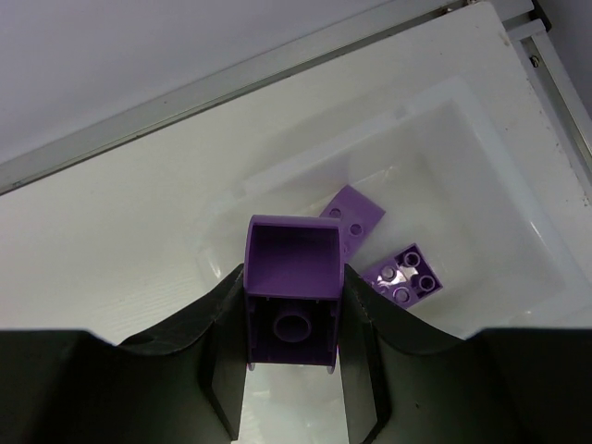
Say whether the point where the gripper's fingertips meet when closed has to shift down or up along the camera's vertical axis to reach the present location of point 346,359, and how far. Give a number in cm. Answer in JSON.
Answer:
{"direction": "down", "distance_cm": 2.1}

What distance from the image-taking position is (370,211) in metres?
0.234

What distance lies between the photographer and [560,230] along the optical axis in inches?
9.05

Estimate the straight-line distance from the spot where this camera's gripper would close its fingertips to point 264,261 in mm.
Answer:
24

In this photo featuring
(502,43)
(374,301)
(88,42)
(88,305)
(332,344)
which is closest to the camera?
(374,301)

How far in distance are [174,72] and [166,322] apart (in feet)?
0.784

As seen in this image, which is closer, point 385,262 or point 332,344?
point 332,344

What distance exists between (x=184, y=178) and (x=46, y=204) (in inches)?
4.64

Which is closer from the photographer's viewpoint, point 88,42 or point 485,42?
point 88,42

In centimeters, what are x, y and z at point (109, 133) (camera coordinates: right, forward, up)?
(-14.8, 29.3, 7.0)

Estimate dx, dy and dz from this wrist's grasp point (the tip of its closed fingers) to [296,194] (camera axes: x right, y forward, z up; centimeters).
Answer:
(0.2, 6.6, 3.6)

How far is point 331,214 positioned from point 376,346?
0.165 metres

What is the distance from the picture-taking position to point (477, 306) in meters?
0.231

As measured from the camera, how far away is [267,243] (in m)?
0.133

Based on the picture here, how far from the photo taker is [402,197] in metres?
0.246

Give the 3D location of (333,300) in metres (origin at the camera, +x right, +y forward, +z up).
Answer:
(0.014, 0.121, -0.026)

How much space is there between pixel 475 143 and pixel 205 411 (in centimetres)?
16.7

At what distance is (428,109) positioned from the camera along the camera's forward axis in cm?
17.8

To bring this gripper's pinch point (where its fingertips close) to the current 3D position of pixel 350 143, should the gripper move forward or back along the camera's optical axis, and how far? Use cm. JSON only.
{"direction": "forward", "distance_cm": 3.2}

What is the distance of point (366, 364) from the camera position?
0.078 m

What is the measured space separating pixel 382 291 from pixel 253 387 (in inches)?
4.33

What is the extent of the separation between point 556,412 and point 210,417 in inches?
2.62

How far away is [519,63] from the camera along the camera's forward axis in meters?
0.247

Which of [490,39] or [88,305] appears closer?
[490,39]

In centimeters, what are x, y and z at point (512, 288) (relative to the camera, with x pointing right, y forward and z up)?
(13.4, 21.9, -4.1)

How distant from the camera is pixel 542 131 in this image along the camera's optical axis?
23.9cm

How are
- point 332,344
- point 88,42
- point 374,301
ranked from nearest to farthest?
point 374,301 < point 332,344 < point 88,42
